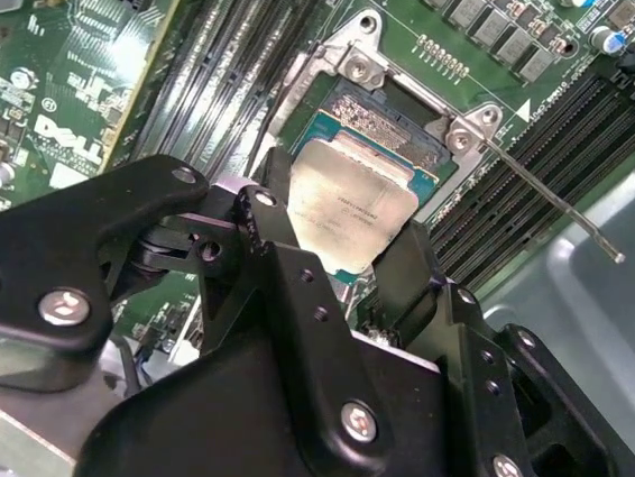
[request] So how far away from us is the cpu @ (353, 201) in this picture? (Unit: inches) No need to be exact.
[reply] 6
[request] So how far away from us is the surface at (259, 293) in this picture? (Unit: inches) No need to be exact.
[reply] 4
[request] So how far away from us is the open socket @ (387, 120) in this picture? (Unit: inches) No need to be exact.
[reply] 6
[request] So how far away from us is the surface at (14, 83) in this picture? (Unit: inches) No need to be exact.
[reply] 6
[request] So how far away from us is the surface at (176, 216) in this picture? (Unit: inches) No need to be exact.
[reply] 4
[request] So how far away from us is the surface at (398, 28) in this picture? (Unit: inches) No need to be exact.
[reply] 6
